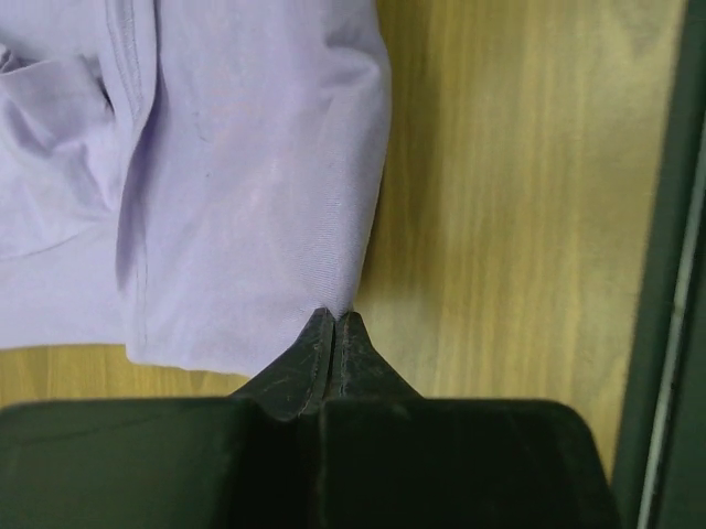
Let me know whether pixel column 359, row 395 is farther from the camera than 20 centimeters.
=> No
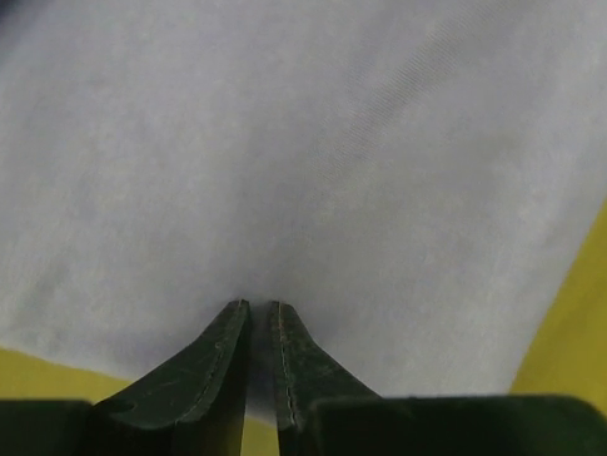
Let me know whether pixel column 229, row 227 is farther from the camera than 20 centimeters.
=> No
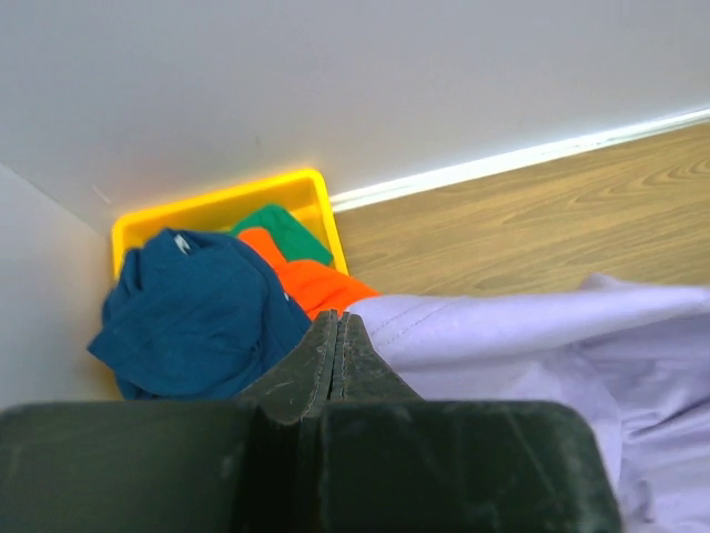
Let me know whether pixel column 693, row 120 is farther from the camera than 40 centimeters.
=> Yes
